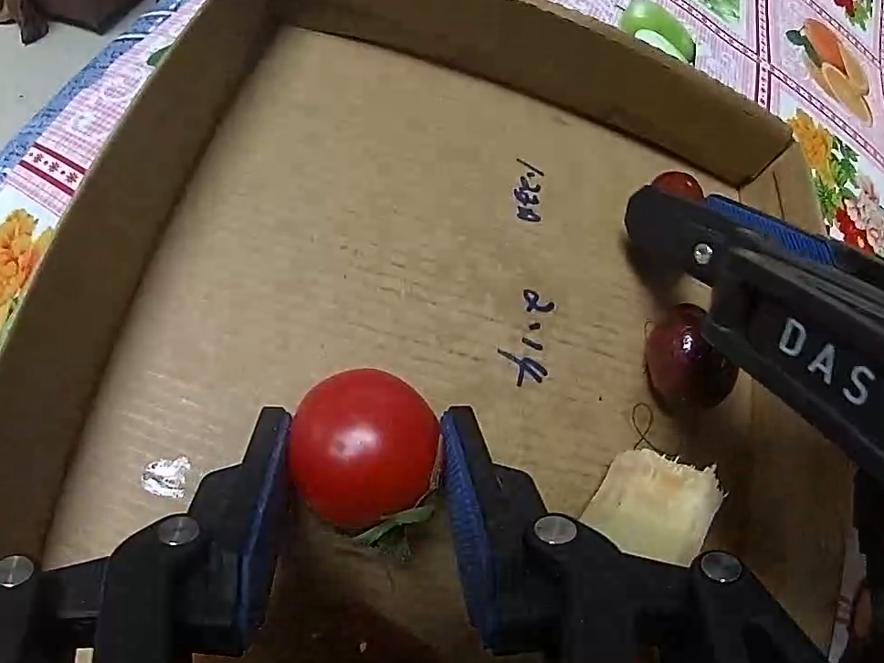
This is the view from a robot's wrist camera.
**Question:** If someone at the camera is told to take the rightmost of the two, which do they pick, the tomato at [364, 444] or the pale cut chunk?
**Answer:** The pale cut chunk

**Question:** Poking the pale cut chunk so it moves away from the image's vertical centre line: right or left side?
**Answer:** Left

